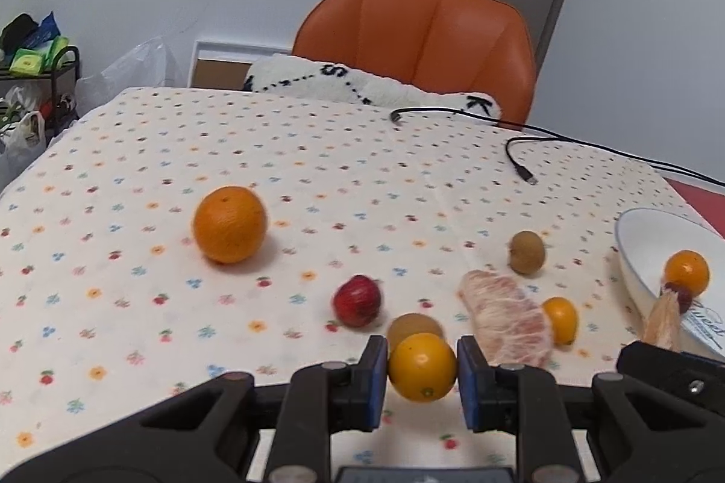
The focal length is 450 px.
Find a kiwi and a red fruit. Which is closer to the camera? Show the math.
Kiwi: pixel (528, 252), depth ≈ 28.5 cm
Red fruit: pixel (357, 301), depth ≈ 20.9 cm
Depths: 20.9 < 28.5
Closer to the camera: red fruit
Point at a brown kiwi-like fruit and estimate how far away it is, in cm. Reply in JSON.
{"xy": [411, 320], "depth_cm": 20.2}
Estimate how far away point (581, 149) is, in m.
0.59
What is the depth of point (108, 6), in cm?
118.1
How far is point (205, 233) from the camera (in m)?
0.21
